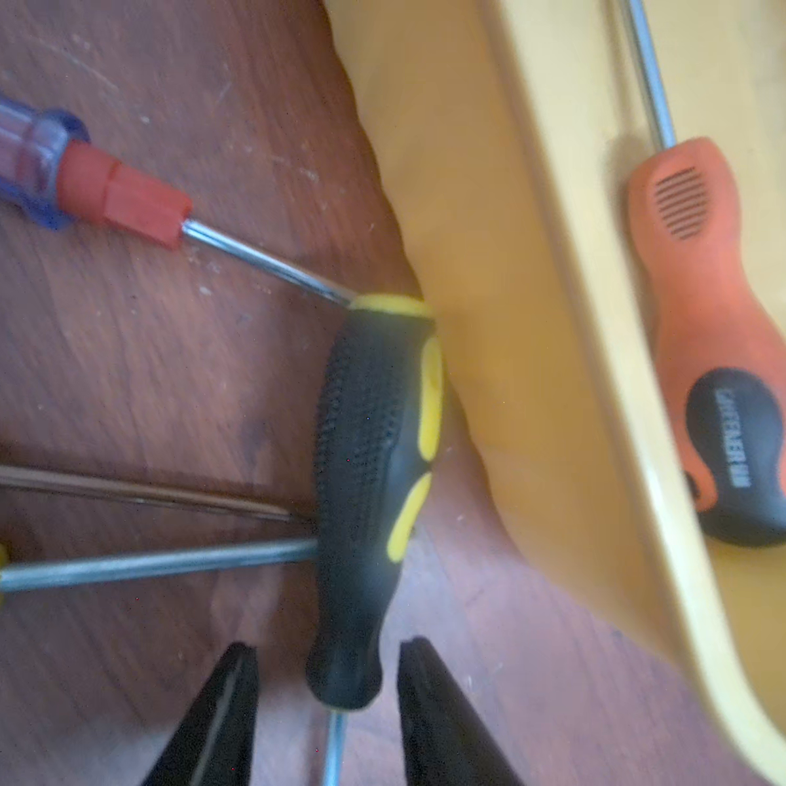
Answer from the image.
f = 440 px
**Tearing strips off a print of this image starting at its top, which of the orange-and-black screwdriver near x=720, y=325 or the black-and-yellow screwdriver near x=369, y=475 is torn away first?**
the orange-and-black screwdriver

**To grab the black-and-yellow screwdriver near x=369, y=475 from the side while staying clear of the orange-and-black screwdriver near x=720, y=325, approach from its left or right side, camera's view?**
left

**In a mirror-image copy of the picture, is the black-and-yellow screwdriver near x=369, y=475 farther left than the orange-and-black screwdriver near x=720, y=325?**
no

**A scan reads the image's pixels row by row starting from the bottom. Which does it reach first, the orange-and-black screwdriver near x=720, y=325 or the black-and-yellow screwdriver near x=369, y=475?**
the black-and-yellow screwdriver

